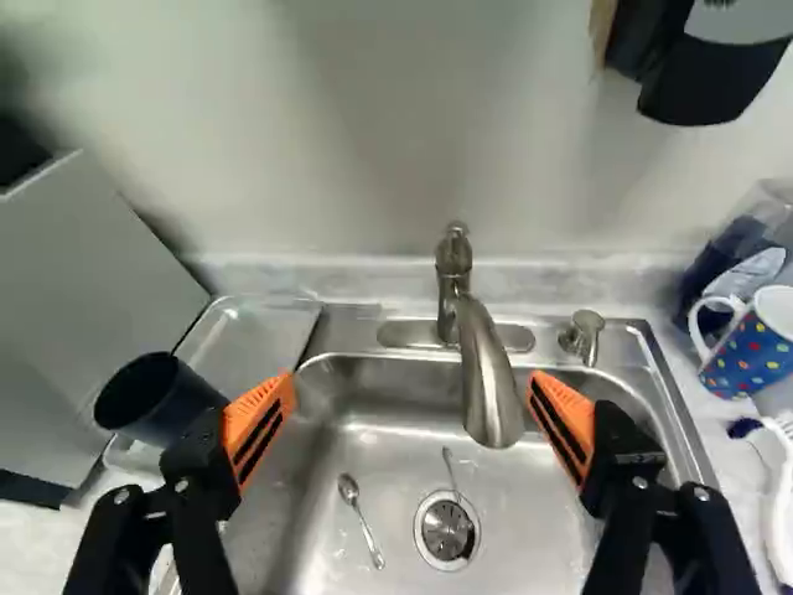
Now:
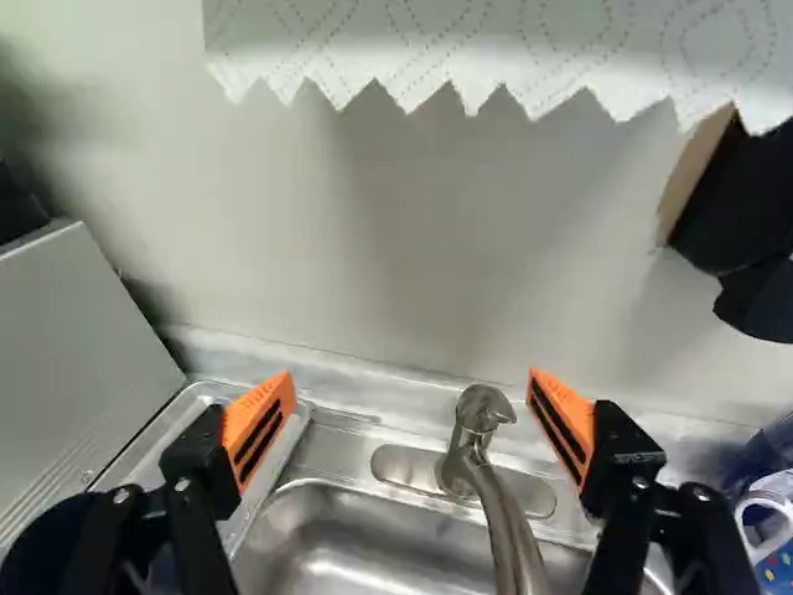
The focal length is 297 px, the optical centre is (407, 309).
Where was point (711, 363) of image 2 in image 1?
[665, 190]
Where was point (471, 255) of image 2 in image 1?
[429, 117]
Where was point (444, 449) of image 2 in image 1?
[438, 317]
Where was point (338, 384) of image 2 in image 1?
[340, 279]
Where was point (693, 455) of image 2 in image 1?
[656, 289]
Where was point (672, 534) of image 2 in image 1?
on the gripper
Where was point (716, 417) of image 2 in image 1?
[674, 249]
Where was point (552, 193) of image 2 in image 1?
[489, 30]
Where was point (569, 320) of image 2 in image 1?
[529, 170]
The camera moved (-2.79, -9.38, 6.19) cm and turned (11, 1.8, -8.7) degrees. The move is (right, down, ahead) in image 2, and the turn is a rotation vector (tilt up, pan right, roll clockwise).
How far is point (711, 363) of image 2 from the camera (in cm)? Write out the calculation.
In image 1: (665, 190)
Lens distortion: too large to triangulate
Estimated depth ≈ 35.1 cm
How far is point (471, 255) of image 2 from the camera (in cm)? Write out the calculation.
In image 1: (429, 117)
Lens distortion: small
Corrected for the turn = (429, 117) rotated by (-11, -1.8, 8.7) degrees = (440, 194)
Disparity in y = 194 − 255 = -61 px
Pixels from centre = 194 − 309 = -115 px
Depth = (focal length × move down − pixels from centre × move ahead) / disparity = (297 × (-9.38) − (-115) × 6.19) / (-61) = (-2785.86 − (-711.85)) / (-61) = -2074.01 / (-61) = 34.0 cm
